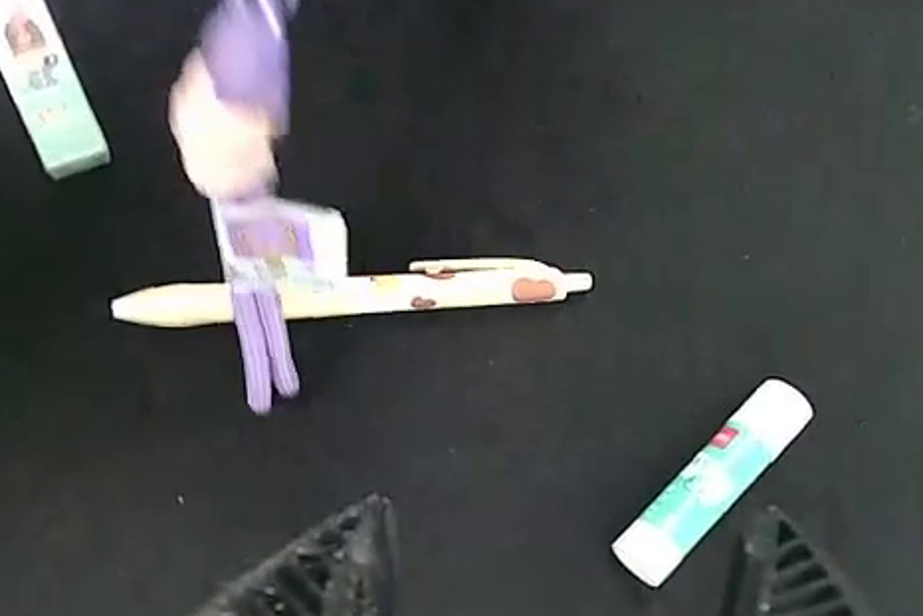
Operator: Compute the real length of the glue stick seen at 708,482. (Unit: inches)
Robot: I make the glue stick seen at 708,482 about 3.5 inches.
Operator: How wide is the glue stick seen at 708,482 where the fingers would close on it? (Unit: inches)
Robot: I'd put it at 0.8 inches.
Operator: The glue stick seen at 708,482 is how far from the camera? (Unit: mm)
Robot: Approximately 308 millimeters.
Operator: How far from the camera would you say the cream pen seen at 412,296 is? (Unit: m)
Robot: It's roughly 0.278 meters from the lens.
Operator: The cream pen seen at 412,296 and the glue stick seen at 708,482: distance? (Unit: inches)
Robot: They're about 4.7 inches apart.
